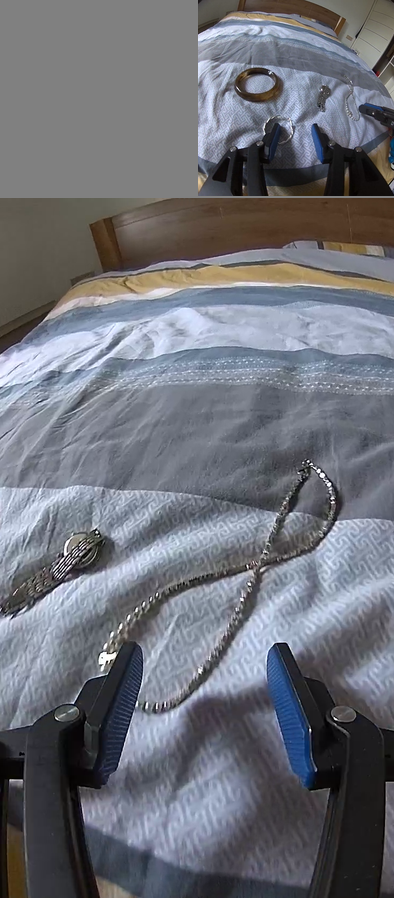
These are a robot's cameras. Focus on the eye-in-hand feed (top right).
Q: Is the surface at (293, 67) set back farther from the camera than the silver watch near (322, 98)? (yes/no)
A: yes
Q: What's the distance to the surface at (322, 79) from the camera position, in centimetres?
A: 20.7
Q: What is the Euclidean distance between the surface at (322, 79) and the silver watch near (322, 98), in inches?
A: 2.4
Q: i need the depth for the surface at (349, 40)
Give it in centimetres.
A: 147.5
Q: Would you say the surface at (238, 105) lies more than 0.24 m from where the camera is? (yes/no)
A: no
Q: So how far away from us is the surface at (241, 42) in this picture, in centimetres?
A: 22.6
